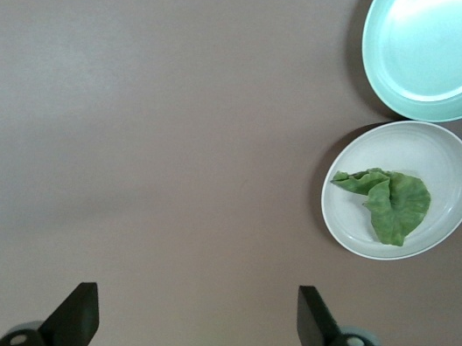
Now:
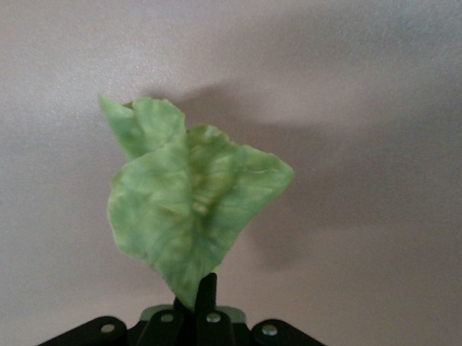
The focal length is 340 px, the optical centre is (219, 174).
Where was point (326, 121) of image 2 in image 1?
[164, 47]
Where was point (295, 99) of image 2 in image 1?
[148, 35]
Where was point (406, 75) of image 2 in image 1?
[198, 25]
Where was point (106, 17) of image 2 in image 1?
out of view
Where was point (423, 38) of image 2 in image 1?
[204, 8]
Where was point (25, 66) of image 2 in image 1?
[16, 14]
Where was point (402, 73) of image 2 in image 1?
[196, 24]
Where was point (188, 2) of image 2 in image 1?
out of view
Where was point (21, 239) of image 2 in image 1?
[12, 110]
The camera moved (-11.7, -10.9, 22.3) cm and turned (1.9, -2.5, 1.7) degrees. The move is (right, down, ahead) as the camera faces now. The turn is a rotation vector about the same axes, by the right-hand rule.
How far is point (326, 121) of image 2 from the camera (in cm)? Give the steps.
In image 1: (164, 47)
Lens distortion: small
With the camera's turn undone = (164, 47) rotated by (-1.9, 2.5, -1.7) degrees = (176, 62)
Shift in x = 176 - 326 = -150 px
Pixels from centre = 176 - 219 = -43 px
Depth = (focal length * move right - pixels from centre * move ahead) / shift = (340 * (-11.7) - (-43) * 22.3) / (-150) = (-3978 - (-958.9)) / (-150) = -3019.1 / (-150) = 20.1 cm
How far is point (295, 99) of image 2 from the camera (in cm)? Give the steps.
In image 1: (148, 35)
Lens distortion: small
With the camera's turn undone = (148, 35) rotated by (-1.9, 2.5, -1.7) degrees = (160, 51)
Shift in x = 160 - 295 = -135 px
Pixels from centre = 160 - 219 = -59 px
Depth = (focal length * move right - pixels from centre * move ahead) / shift = (340 * (-11.7) - (-59) * 22.3) / (-135) = (-3978 - (-1315.7)) / (-135) = -2662.3 / (-135) = 19.7 cm
